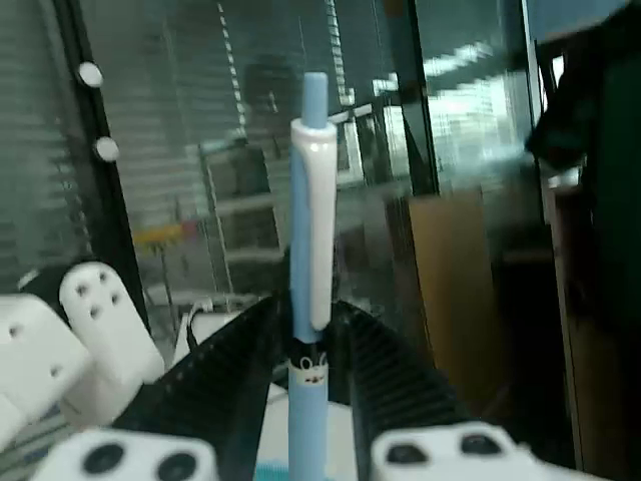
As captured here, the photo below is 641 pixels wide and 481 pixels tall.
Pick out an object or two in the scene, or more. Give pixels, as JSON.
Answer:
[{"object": "blue-and-white pen", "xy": [311, 191]}]

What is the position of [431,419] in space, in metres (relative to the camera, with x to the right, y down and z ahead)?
(0.019, 0.033, 0.084)

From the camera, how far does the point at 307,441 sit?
0.459 feet

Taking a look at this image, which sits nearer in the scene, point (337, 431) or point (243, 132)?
point (337, 431)

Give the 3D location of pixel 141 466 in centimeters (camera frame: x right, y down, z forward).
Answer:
(-2.9, 3.5, 7.0)

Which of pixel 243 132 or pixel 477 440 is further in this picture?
pixel 243 132

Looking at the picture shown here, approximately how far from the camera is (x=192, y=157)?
34.81 inches

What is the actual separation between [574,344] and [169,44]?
1242 millimetres

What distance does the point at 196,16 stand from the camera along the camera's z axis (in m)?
0.890

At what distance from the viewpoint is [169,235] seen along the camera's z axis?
0.851 m

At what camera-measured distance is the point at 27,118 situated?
0.698 meters

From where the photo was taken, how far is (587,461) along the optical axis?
1.280 m

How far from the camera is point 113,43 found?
0.778 m

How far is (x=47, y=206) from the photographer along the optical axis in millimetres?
717

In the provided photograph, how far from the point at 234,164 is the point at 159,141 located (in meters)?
0.163

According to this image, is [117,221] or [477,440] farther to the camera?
[117,221]

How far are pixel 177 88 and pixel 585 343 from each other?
1215mm

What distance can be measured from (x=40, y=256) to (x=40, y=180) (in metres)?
0.118
